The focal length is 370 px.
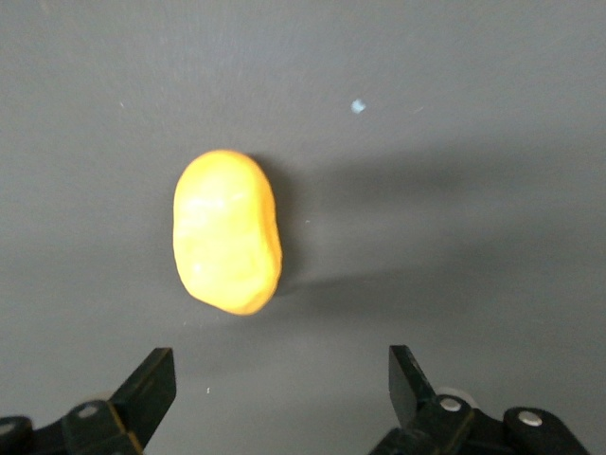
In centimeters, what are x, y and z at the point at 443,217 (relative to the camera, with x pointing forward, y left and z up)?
(22.6, -8.5, 0.9)

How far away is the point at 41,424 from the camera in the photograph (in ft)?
0.966

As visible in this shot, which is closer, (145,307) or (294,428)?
(145,307)

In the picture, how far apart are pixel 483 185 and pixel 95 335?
28.4cm

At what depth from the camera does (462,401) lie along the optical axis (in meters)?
0.106

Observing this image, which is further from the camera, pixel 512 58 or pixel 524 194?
pixel 524 194

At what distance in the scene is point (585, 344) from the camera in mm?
246

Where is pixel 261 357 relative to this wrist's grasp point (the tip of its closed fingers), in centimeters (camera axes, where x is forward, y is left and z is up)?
(9.9, 2.1, -2.9)

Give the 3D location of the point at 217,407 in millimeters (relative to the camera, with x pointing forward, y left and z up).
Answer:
(279, 68, -134)

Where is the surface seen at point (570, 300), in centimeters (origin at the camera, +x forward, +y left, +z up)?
(23.7, -17.3, -4.5)

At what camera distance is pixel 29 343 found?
272 mm

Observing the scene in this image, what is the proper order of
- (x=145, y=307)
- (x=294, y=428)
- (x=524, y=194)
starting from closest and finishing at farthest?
(x=524, y=194)
(x=145, y=307)
(x=294, y=428)

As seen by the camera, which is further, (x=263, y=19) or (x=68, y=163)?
(x=68, y=163)

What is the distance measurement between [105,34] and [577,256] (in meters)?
0.312

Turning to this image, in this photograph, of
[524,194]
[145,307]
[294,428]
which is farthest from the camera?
[294,428]

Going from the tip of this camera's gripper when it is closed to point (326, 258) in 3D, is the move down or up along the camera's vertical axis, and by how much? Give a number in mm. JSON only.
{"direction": "up", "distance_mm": 45}

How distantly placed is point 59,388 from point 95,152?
190 millimetres

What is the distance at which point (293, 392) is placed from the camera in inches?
10.67

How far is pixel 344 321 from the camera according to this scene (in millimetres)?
251

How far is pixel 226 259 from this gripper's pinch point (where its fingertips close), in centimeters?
6.4

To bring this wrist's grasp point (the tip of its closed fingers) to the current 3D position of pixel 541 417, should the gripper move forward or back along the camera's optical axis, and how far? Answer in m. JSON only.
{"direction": "back", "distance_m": 0.069}

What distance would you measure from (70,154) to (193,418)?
210mm

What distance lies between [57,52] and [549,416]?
283mm

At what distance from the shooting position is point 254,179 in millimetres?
193

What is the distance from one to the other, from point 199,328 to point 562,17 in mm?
286

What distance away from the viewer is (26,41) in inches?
8.26

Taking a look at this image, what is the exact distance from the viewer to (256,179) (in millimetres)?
194
